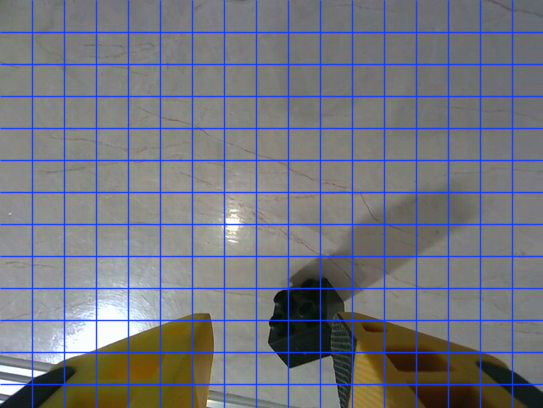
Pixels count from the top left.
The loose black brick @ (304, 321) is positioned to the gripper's right.
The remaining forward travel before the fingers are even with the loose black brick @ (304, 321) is forty-six millimetres.
